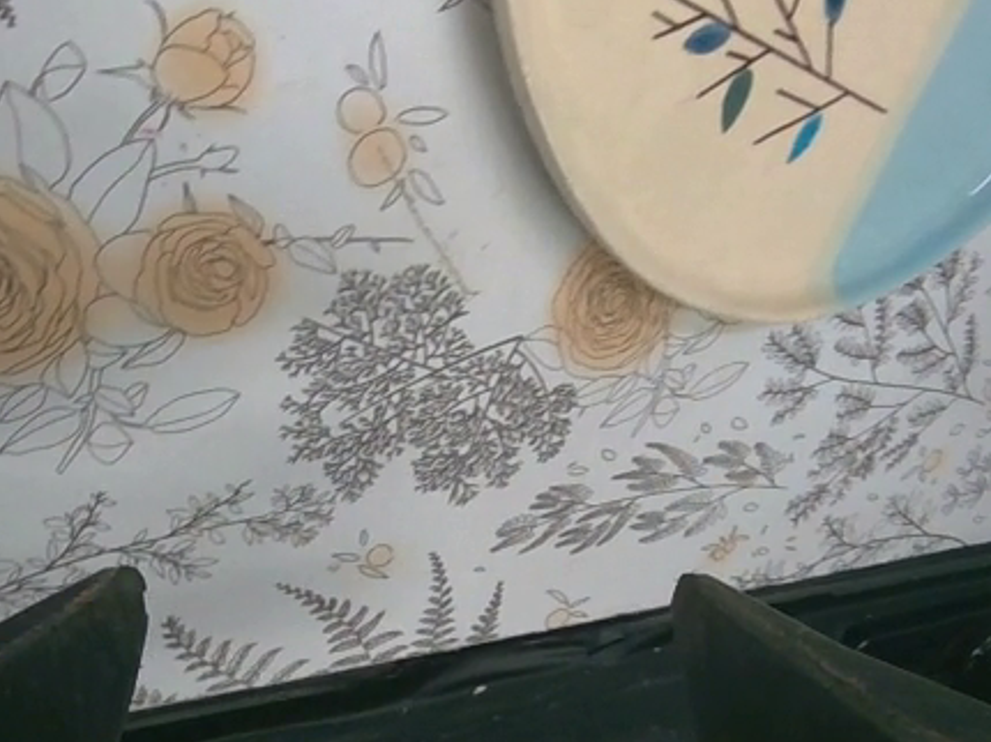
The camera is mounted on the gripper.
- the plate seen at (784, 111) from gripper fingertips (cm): 15.2
